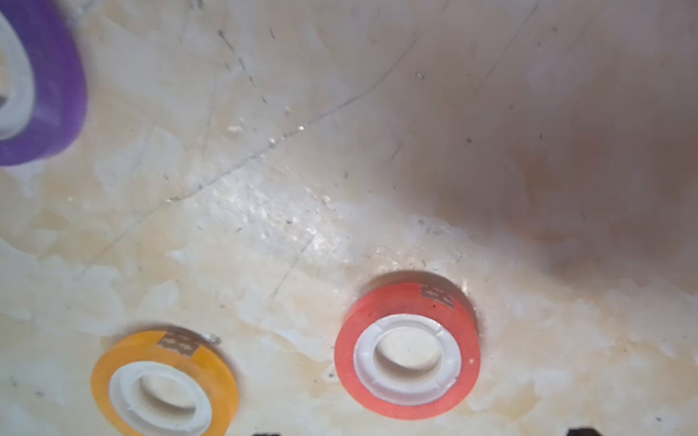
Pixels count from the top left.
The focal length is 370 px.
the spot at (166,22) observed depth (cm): 12.6
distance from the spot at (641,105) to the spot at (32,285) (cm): 22.4
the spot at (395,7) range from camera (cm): 11.1
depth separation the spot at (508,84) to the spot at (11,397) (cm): 7.6
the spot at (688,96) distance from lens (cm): 9.8
